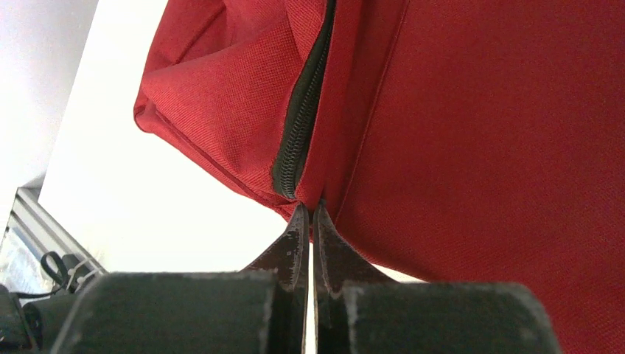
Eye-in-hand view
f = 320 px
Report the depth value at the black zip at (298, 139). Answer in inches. Around 5.4 inches
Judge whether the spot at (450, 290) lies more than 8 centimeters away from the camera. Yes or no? No
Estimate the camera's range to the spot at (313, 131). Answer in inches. Around 5.2 inches
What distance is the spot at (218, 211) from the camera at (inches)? Around 12.1 inches
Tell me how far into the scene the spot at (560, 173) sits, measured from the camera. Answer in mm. Around 142 millimeters
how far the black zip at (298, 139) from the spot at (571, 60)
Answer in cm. Around 13.1 centimeters
